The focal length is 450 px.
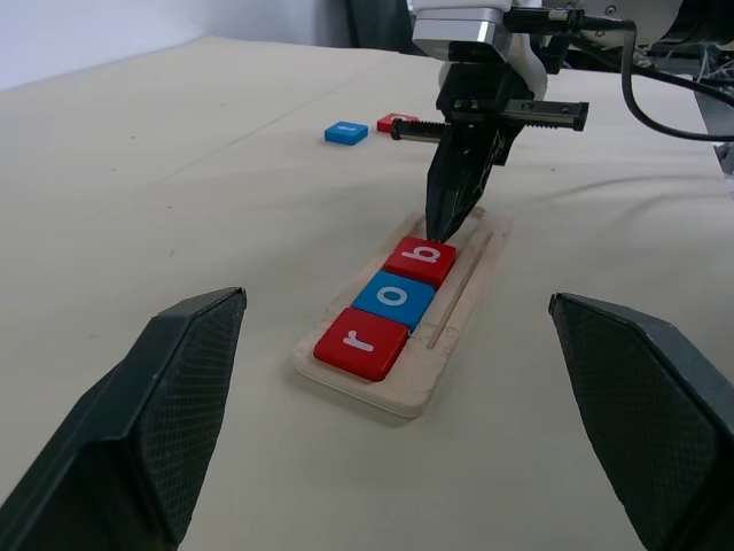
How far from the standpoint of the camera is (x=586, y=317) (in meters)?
0.088

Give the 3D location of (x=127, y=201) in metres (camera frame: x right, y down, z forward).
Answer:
(-0.166, -0.053, 0.314)

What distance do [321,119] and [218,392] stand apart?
1.343 feet

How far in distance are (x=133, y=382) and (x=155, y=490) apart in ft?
0.048

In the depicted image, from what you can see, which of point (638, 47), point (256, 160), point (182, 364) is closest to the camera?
point (182, 364)

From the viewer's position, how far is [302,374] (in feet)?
0.608

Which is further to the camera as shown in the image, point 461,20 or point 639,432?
point 461,20

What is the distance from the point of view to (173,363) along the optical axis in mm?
66

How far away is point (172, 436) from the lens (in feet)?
0.213

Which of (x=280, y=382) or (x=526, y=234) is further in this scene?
(x=526, y=234)

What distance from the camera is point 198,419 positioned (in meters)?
0.074

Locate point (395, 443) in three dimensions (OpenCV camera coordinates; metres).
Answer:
(0.010, 0.058, 0.158)

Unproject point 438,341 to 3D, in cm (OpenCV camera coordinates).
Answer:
(2.9, 2.6, 18.5)

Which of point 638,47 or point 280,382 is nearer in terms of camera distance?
point 280,382

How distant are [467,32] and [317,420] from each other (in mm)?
175

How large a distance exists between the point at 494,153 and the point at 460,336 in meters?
0.115

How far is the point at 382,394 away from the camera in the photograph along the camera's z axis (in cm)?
16.4

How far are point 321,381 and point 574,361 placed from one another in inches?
4.09

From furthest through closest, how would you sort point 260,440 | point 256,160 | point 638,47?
point 256,160, point 638,47, point 260,440

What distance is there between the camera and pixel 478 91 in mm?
231

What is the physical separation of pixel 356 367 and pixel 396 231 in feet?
0.351

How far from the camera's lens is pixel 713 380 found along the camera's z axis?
0.206ft

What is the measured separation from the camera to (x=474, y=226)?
0.255m
